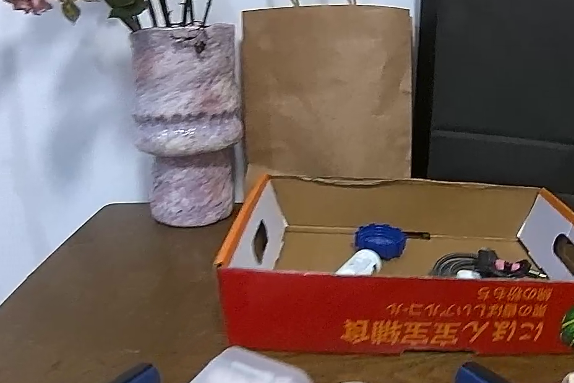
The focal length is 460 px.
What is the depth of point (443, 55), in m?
0.45
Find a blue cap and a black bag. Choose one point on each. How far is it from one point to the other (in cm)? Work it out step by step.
Blue cap: pixel (385, 240), depth ≈ 47.6 cm
Black bag: pixel (522, 59), depth ≈ 44.7 cm
Gap across the image ≈ 26.1 cm
Depth gap = 47.6 − 44.7 = 2.9 cm
Straight-line distance = √(gap across the image² + depth gap²) = √(26.1² + 2.9²) = 26.3 cm
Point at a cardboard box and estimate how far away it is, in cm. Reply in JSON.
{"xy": [292, 232], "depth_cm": 53.3}
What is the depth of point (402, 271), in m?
0.46
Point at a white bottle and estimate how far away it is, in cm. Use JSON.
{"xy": [364, 262], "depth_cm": 41.3}
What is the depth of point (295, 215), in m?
0.53
